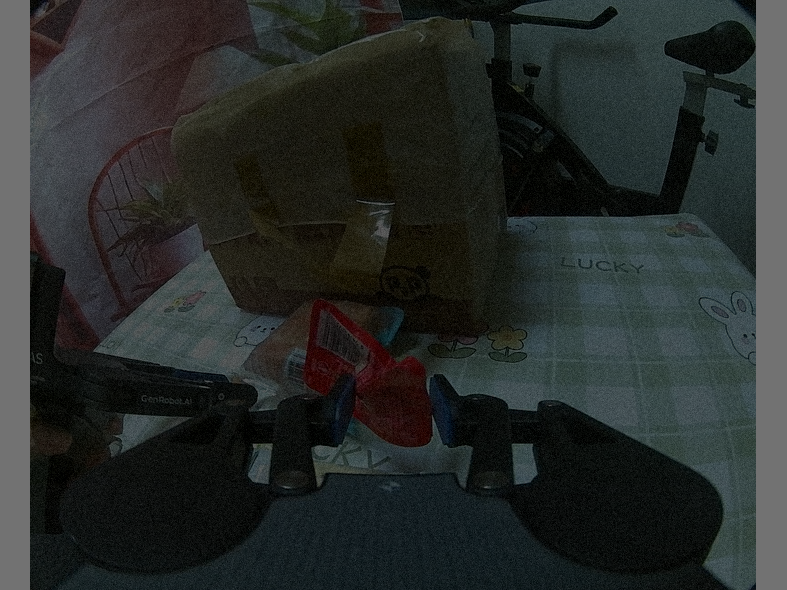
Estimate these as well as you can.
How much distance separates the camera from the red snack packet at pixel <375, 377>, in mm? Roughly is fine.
143 mm
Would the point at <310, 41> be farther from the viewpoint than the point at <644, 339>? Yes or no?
yes
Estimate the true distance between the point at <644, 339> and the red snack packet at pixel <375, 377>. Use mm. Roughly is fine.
209 mm
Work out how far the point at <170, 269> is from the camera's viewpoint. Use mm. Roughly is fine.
677 mm
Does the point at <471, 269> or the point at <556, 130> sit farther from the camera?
the point at <556, 130>
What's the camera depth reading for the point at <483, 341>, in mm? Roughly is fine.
255 mm
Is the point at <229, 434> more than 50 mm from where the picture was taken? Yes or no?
yes
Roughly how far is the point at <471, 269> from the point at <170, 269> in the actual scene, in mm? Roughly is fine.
731 mm
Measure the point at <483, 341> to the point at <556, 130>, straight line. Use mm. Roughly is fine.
809 mm
